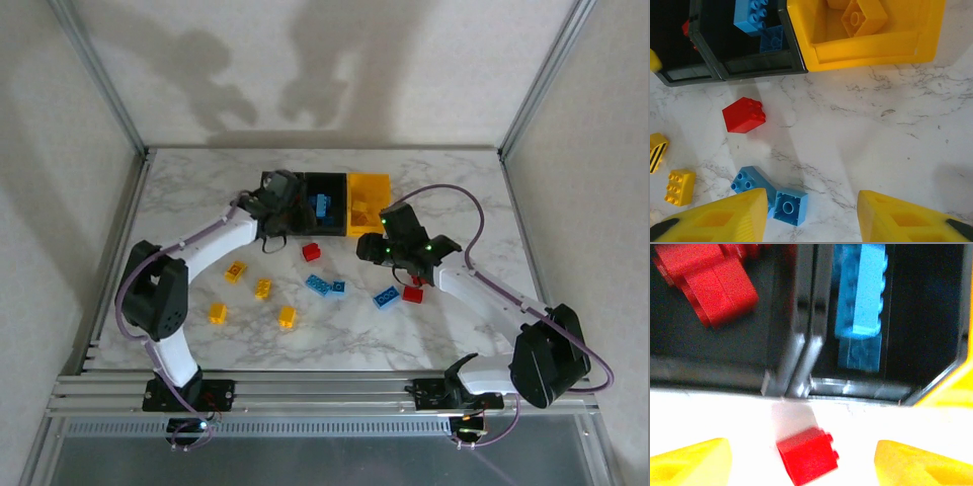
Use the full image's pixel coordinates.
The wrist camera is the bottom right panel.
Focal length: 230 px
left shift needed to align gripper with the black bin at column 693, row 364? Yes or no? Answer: Yes.
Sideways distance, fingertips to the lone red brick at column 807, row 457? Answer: Right: 0.003 m.
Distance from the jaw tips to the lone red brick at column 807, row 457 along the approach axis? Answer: 0.055 m.
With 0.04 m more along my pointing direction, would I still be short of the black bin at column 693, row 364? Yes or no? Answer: Yes.
